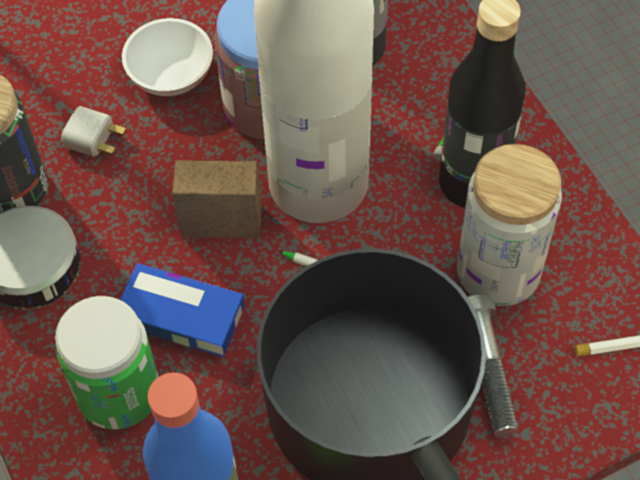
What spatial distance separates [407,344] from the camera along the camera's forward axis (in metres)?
1.101

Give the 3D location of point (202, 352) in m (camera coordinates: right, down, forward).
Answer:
(-0.096, 0.092, 1.105)

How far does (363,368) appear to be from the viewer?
1.091 metres

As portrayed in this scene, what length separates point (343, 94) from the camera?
101.2 cm

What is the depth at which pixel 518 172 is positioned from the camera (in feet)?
3.329

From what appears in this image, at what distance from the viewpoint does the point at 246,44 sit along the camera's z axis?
3.660 feet

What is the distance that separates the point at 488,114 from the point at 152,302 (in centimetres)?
31.2

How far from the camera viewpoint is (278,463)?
3.465 ft

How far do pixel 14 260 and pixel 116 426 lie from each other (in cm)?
16.6

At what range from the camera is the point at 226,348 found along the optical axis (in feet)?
3.616

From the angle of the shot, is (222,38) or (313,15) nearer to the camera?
(313,15)

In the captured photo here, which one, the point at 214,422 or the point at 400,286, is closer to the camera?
the point at 214,422

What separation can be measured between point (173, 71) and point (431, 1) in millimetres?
255

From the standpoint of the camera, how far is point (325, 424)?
106.7 cm

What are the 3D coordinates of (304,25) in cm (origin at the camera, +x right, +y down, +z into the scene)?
(-1.1, -15.1, 95.1)

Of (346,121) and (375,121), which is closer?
(346,121)

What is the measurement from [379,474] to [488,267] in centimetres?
19.0
